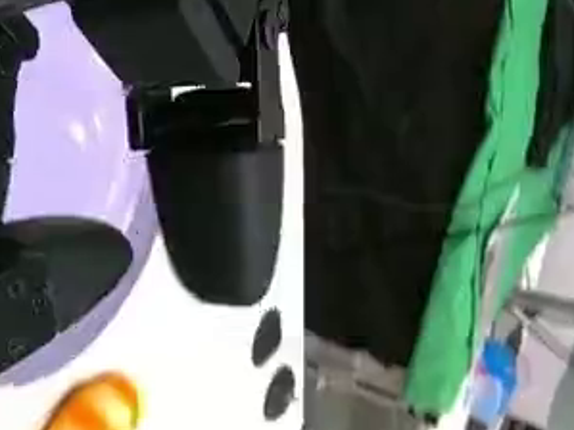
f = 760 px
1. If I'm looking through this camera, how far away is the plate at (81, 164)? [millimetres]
412 millimetres.
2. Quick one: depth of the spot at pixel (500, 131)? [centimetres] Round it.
97 centimetres.
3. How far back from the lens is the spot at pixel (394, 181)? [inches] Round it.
40 inches.
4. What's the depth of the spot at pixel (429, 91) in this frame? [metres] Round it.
0.96 metres.
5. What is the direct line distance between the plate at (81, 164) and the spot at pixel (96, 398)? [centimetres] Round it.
15 centimetres.
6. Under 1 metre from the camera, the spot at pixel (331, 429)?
No.
